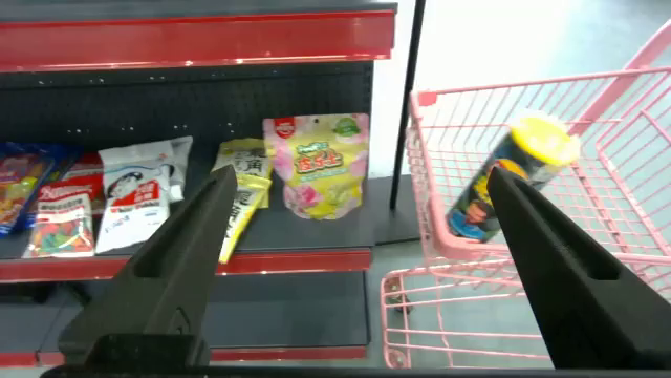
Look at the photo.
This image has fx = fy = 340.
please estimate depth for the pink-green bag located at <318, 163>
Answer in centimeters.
The depth is 57 cm.
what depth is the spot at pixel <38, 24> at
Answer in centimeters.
It's 29 cm away.
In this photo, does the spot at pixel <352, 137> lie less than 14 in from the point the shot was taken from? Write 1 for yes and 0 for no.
0
